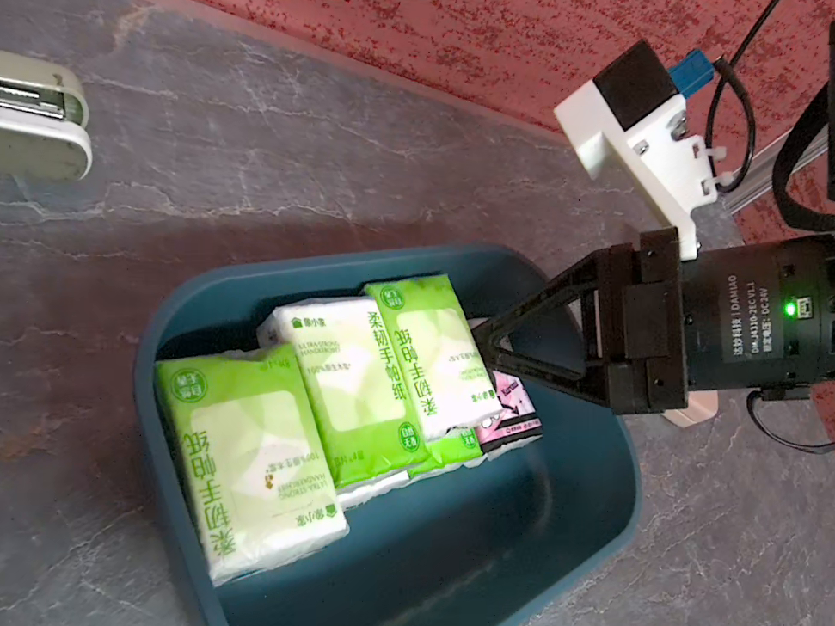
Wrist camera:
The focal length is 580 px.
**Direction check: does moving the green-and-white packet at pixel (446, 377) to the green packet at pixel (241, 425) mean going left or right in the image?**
left

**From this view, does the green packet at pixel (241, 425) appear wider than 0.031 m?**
yes

